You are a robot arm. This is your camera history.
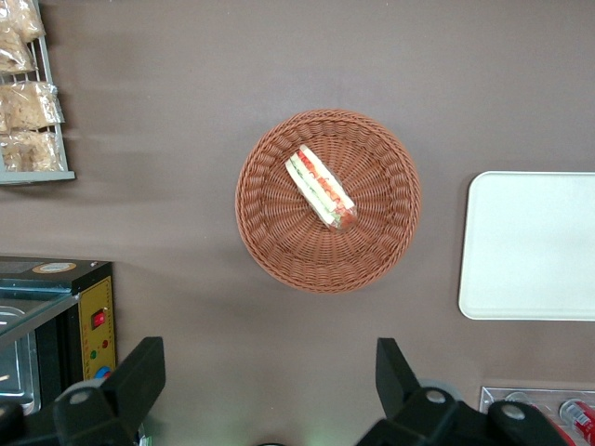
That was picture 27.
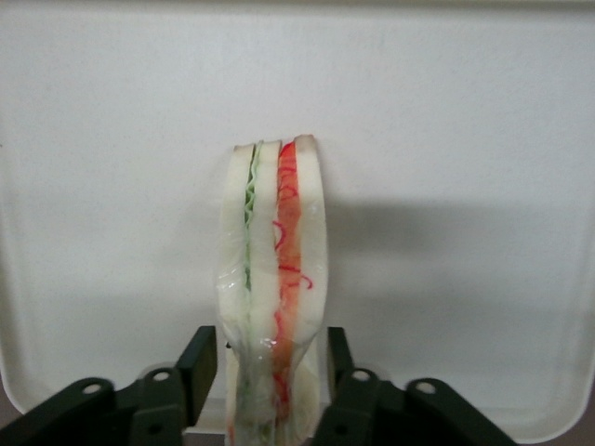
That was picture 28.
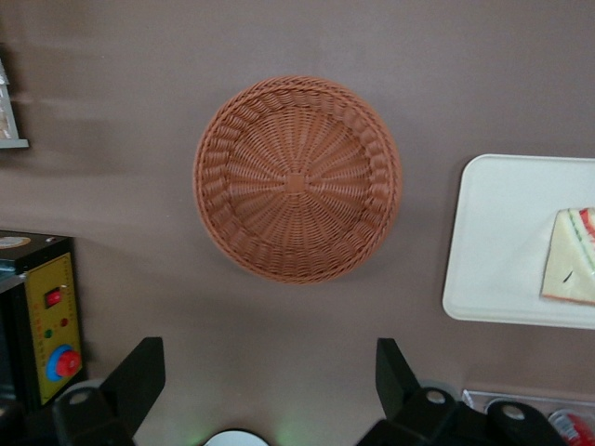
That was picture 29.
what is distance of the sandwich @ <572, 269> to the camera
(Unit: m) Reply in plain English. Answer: About 0.556 metres.
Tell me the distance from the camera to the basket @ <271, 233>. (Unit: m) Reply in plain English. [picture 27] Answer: 0.622 metres.
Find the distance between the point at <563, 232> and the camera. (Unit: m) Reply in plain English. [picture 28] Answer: It's about 0.215 metres away.
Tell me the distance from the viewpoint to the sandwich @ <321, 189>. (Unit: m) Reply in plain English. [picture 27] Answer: 0.524 metres, roughly.
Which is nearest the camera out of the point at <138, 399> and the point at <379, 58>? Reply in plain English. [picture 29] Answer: The point at <138, 399>, by the look of it.
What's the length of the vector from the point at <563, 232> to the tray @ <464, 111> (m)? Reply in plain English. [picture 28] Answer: approx 0.096 metres
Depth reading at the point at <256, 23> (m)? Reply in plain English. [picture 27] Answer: 0.579 metres or so.
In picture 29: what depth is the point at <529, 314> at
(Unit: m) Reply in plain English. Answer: That's 0.580 metres.
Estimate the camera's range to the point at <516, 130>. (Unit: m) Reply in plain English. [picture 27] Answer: Around 0.599 metres.
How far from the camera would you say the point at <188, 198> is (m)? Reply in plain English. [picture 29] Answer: It's roughly 0.578 metres from the lens.
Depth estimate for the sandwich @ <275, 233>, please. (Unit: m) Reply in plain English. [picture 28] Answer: About 0.155 metres from the camera.
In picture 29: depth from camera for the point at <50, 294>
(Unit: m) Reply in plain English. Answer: Depth: 0.568 metres.
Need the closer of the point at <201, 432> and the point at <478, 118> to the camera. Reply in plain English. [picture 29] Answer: It's the point at <478, 118>.
